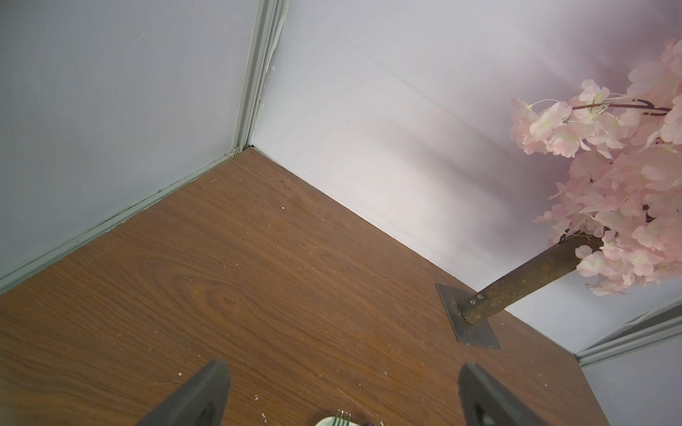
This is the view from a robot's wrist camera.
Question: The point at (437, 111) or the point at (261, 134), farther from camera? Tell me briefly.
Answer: The point at (261, 134) lies farther out.

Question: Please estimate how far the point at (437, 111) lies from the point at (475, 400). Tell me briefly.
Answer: About 555 mm, straight-line.

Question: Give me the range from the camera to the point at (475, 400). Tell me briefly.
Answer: The camera is 79 mm from the point at (475, 400).

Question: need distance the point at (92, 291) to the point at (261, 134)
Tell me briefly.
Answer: They're about 471 mm apart.

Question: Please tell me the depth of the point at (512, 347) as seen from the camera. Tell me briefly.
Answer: About 640 mm from the camera.

